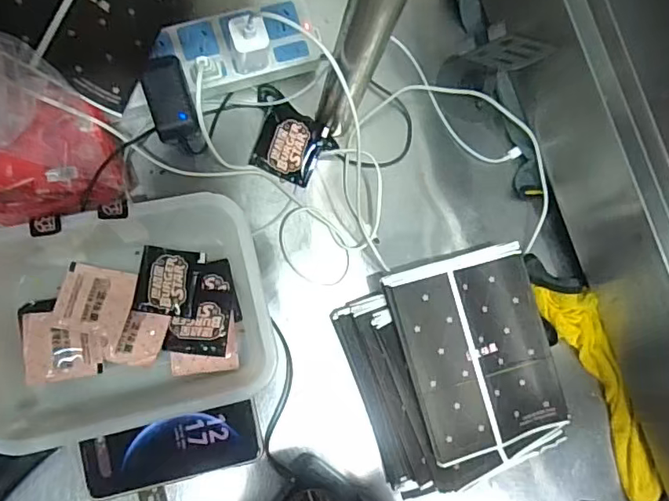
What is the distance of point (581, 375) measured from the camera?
55.9 cm

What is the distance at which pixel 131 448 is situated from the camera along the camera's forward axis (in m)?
0.474

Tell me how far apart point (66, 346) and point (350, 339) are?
26.4 cm

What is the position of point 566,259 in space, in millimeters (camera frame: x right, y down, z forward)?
(250, 11, 565)

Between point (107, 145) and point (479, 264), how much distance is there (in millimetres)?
368

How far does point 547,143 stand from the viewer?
0.556m

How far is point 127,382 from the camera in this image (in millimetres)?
493

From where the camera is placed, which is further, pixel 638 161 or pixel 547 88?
pixel 547 88

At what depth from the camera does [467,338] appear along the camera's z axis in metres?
0.505

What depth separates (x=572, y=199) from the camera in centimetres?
54.4

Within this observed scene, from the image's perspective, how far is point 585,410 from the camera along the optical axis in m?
0.556

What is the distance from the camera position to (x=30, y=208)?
0.439 metres

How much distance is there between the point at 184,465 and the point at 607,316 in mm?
448

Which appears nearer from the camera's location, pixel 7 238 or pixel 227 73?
pixel 7 238

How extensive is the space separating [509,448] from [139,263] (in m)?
0.402

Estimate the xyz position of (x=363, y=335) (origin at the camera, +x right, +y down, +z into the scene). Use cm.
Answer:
(2.9, 8.4, 51.0)

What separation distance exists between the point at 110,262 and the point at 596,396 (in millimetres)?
520

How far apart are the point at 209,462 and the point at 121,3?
1.421 feet

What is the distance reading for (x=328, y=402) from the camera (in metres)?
0.711

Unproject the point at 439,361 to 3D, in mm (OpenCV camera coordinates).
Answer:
(101, 107, 499)

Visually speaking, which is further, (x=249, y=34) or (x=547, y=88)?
(x=547, y=88)
